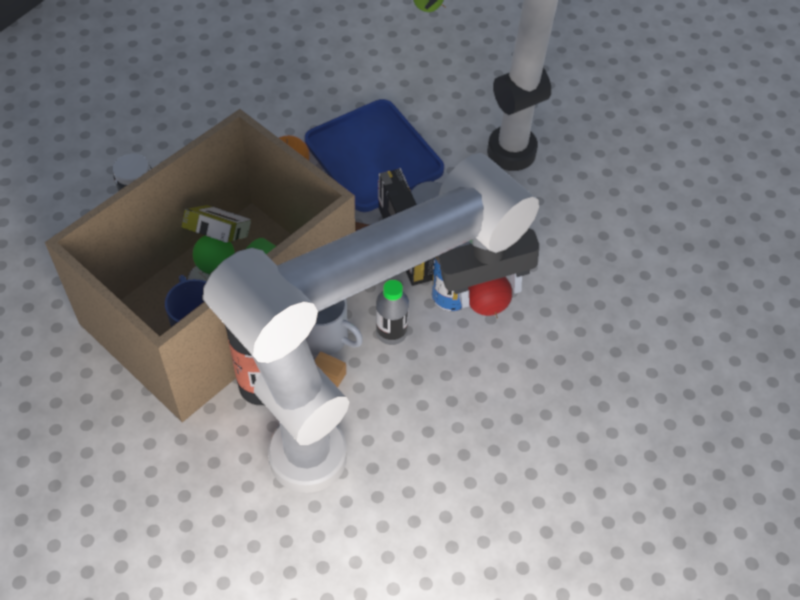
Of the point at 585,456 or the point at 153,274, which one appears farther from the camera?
the point at 153,274

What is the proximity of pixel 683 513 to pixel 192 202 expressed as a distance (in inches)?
36.02

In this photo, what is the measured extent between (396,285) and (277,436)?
0.959ft

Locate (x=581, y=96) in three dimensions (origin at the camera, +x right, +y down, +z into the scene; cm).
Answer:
(35.2, -39.5, 203.3)

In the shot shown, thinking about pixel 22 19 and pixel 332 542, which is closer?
pixel 332 542

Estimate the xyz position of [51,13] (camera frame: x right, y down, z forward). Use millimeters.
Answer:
(-708, -582, 2131)

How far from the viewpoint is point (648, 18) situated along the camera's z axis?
2.17m

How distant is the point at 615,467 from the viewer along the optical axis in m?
1.59

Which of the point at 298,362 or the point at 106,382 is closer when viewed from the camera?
the point at 298,362

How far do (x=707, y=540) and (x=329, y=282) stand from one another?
2.370 ft

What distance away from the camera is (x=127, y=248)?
1.67m

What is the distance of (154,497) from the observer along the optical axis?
1547 mm

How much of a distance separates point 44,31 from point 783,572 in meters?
1.68

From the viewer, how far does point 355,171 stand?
6.261 feet

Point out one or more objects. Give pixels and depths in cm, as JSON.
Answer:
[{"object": "box", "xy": [216, 223], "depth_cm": 165.1}, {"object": "bottle", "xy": [392, 313], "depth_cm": 163.1}]

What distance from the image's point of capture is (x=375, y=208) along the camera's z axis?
186.2 cm

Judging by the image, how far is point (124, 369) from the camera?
166.8cm

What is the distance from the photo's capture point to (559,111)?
6.593 ft
